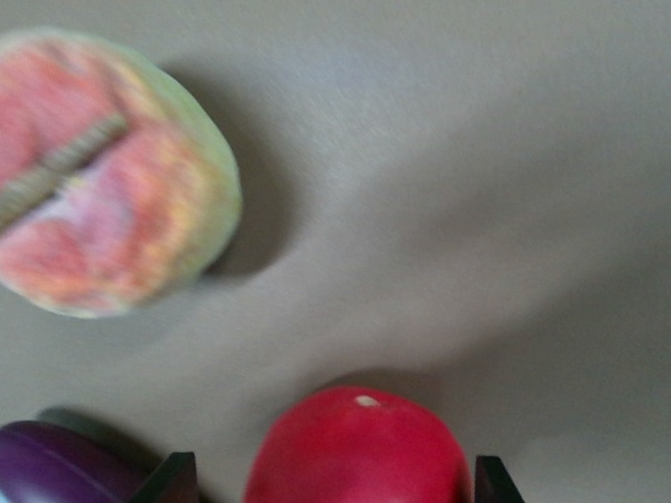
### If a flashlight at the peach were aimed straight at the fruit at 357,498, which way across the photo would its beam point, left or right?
Right.

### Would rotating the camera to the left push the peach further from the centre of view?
No.

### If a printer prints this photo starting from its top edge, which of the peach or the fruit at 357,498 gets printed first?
The peach.

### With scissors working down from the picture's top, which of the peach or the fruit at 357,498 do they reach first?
The peach.

